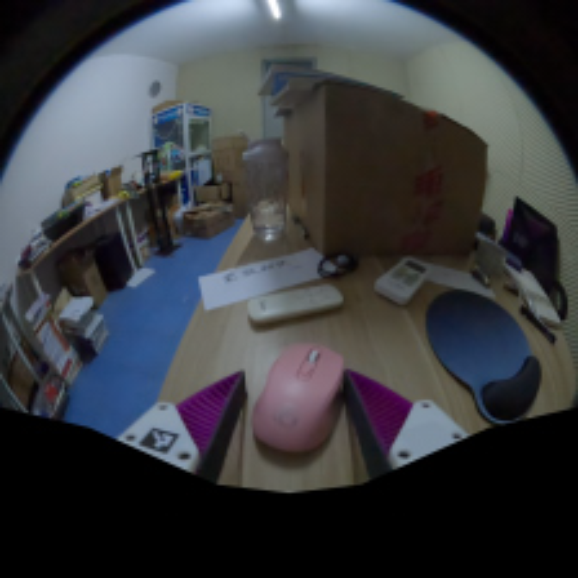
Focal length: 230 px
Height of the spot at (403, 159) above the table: 189 millimeters
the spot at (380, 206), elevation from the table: 99 millimeters
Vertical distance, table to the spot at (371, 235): 43 millimeters
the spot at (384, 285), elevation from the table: 16 millimeters
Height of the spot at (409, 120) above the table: 266 millimeters
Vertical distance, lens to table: 190 millimeters
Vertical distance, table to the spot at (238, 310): 0 millimeters
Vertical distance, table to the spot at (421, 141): 232 millimeters
